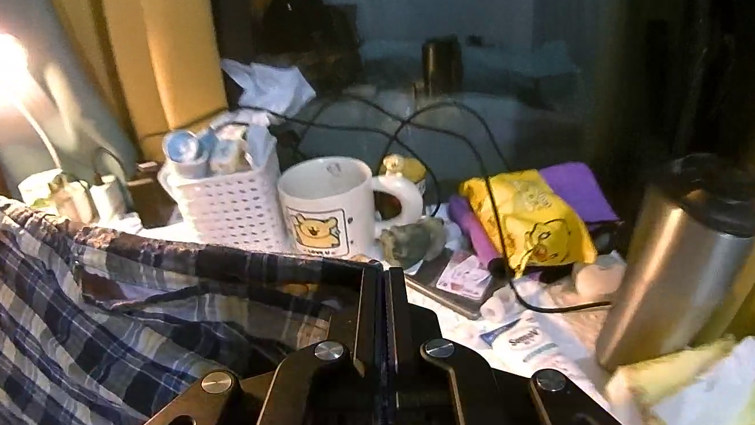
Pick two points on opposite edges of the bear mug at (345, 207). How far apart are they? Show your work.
Physical span ≈ 13.7 cm
Endpoints: (282, 207), (423, 207)
Span in the image = 423 - 282 = 141 px
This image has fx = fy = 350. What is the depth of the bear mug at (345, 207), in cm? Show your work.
Depth = focal length * physical span / span in the image = 350 * 13.7 / 141 = 34.0 cm
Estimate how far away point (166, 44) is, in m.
0.281
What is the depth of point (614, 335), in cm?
19.6
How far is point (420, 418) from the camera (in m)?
0.065
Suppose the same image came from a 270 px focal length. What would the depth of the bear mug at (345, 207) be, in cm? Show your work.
Depth = focal length * physical span / span in the image = 270 * 13.7 / 141 = 26.2 cm
